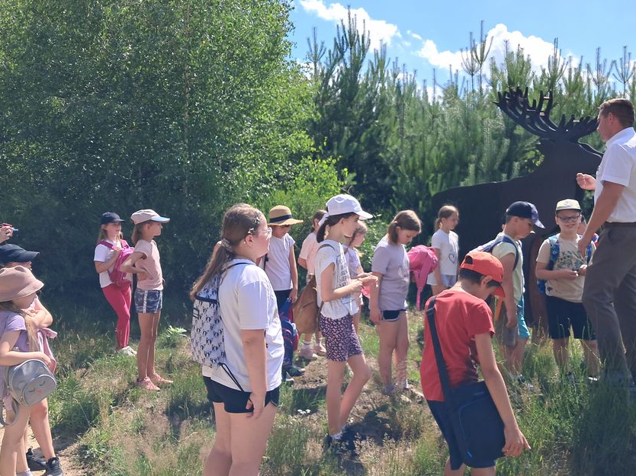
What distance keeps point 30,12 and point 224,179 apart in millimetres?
4674

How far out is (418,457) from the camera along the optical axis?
4.33m

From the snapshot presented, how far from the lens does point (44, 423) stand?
4.43 metres

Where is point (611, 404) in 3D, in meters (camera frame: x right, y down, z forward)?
(1.98, 1.13, 4.23)

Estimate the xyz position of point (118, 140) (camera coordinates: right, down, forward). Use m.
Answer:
(-3.27, -1.60, 10.34)

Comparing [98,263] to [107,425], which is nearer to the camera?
[107,425]

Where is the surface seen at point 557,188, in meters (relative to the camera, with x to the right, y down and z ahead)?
(3.06, -0.63, 7.99)

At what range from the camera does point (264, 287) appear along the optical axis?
123 inches

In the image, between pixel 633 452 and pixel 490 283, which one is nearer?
pixel 490 283

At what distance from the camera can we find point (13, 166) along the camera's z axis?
1208 cm

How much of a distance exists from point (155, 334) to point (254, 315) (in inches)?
137

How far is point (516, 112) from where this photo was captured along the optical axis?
8649mm

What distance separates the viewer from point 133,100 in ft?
33.7

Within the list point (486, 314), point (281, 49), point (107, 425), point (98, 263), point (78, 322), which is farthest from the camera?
point (281, 49)

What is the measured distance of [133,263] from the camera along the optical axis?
20.2 feet

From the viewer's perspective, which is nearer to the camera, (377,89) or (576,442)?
(576,442)

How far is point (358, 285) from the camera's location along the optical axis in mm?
4430

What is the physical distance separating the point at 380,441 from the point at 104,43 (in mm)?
8289

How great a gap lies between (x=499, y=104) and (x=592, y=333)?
4.28 meters

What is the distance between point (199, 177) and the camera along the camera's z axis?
33.2 feet

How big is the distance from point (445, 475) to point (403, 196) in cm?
889

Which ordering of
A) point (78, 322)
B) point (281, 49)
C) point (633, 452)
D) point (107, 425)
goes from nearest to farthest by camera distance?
point (633, 452) < point (107, 425) < point (78, 322) < point (281, 49)

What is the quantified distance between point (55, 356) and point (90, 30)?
582 centimetres
